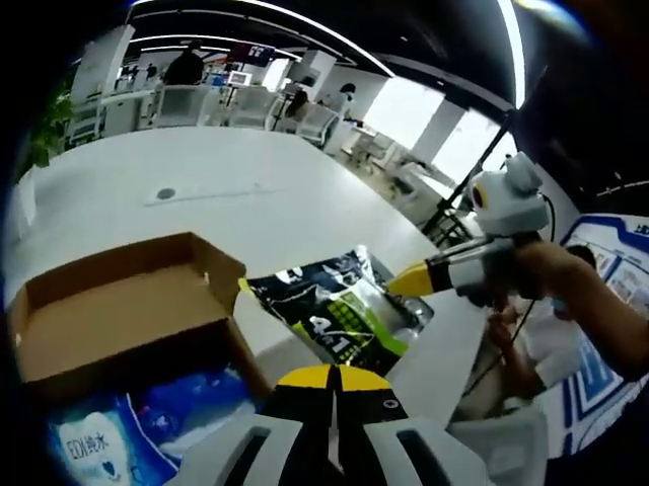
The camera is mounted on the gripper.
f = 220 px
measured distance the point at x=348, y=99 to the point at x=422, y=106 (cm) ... 212
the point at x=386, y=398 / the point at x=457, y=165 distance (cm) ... 453
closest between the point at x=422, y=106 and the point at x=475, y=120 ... point at x=475, y=120
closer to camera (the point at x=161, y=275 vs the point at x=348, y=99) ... point at x=161, y=275
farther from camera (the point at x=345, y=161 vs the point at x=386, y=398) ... point at x=345, y=161
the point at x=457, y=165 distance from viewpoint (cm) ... 338
